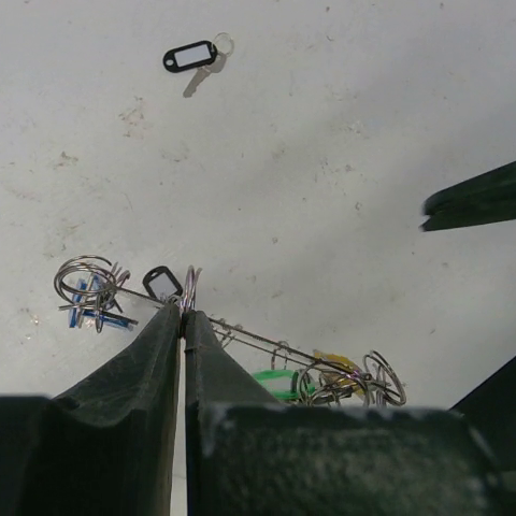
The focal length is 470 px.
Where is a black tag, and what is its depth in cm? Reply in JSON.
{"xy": [190, 55], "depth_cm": 40.6}
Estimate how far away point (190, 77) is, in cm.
40.4
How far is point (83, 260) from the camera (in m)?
0.379
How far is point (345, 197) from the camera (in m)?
0.395
